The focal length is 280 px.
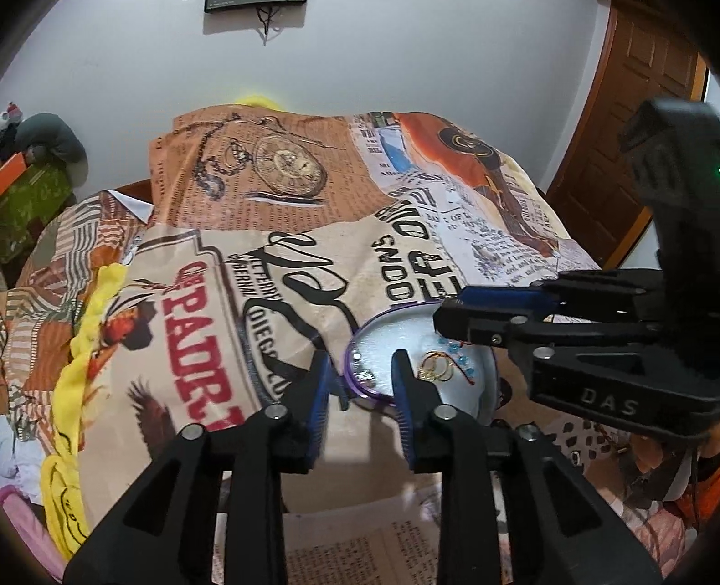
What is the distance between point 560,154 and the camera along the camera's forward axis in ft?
4.947

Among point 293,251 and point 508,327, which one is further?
point 293,251

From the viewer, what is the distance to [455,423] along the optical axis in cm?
7.1

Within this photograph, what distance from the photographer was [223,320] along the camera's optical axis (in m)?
0.181

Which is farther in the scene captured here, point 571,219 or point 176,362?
point 571,219

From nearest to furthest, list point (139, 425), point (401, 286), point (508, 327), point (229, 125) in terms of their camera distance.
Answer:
point (508, 327)
point (139, 425)
point (401, 286)
point (229, 125)

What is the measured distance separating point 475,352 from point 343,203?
0.322 metres

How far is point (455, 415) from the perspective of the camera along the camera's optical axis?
0.074 metres

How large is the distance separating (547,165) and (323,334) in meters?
2.327

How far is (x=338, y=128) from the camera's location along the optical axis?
57.0cm

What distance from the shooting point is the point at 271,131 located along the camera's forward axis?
1.349ft

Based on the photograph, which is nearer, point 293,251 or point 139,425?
point 139,425

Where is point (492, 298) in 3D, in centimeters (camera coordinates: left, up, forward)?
(-7.4, -0.3, 14.4)

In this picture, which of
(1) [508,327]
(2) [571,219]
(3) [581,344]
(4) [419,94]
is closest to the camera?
(3) [581,344]

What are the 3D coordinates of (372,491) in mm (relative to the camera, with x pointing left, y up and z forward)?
(-7, -118, 135)

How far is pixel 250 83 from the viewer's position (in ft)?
2.846

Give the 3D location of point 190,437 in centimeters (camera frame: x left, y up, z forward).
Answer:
(4.9, -4.2, 6.2)

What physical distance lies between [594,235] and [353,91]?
1.753 m

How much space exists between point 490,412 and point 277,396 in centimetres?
13.6

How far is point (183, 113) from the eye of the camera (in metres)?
0.849

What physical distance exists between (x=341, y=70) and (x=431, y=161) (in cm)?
83.2

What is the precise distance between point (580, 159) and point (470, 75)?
1047 mm

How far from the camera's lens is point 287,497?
12.3 centimetres
